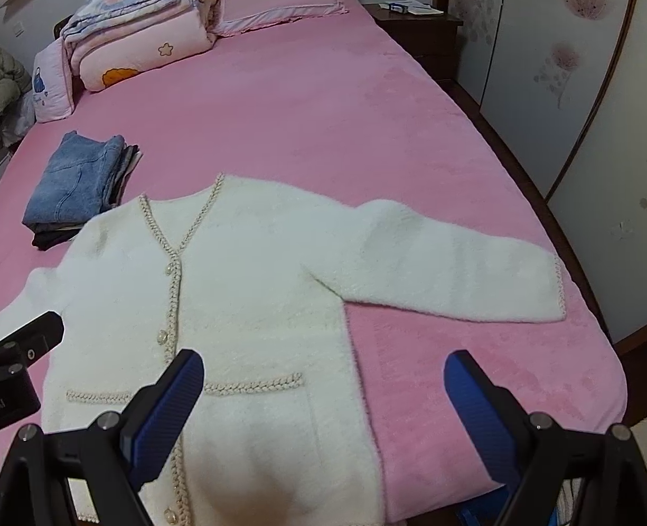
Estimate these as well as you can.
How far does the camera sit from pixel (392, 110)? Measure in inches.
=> 28.6 inches
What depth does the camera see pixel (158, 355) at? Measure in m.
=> 0.425 metres
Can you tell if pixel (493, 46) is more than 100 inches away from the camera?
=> no
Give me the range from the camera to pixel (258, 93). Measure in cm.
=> 82.7 centimetres
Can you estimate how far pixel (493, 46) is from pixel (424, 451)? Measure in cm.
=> 178.7 centimetres
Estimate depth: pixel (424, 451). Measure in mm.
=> 334 millimetres
